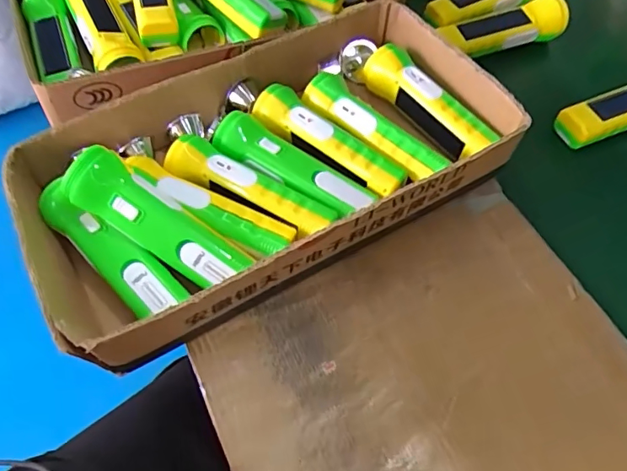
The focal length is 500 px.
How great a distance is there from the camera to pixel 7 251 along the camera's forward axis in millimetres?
1580

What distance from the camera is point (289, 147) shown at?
1.559 ft

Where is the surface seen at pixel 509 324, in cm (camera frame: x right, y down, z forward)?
(16.5, 7.5, 43.5)

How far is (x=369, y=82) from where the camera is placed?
54.8cm

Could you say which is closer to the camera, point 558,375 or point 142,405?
point 558,375

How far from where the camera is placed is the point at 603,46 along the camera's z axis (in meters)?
0.80

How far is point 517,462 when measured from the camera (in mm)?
380

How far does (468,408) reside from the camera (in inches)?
15.73

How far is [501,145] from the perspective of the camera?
1.455ft

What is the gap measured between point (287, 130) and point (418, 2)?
38.0 centimetres

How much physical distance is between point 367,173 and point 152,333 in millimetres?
237

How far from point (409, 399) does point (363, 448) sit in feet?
0.17

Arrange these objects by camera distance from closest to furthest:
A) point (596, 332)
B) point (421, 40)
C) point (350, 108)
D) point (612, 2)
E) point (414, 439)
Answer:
point (414, 439) → point (596, 332) → point (350, 108) → point (421, 40) → point (612, 2)

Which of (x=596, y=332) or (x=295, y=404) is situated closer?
(x=295, y=404)

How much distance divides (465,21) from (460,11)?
0.61 inches

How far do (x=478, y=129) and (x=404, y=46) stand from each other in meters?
0.15

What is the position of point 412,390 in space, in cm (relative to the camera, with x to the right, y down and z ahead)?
(7.9, 12.3, 40.7)

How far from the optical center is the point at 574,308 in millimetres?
444

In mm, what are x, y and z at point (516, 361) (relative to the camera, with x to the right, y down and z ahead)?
(165, 103, 420)

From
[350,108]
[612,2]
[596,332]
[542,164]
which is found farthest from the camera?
[612,2]

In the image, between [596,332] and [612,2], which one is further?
[612,2]

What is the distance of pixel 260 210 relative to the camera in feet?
1.42

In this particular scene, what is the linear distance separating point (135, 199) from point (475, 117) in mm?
326
